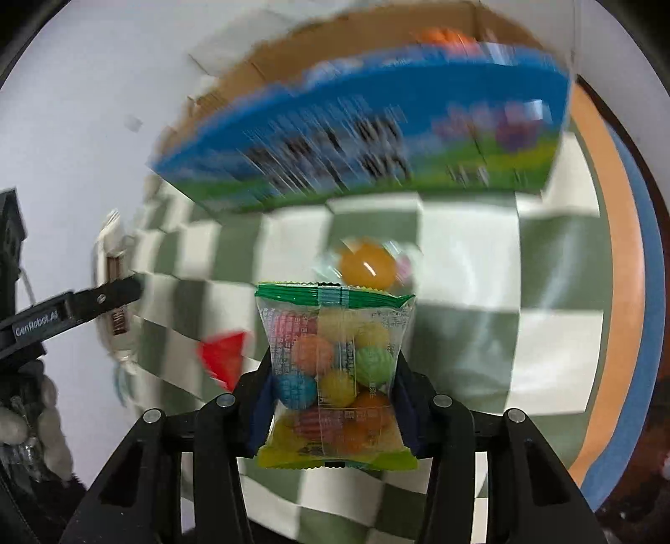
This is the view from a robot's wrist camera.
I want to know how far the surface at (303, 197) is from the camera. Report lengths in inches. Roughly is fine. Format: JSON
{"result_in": 10}
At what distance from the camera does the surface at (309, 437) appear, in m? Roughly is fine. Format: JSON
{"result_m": 0.08}
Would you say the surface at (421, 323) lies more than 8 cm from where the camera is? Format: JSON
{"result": true}
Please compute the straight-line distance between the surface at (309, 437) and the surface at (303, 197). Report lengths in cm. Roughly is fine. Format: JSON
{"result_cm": 22}
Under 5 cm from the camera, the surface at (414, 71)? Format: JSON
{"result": false}
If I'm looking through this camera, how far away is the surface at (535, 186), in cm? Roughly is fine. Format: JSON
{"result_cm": 16}
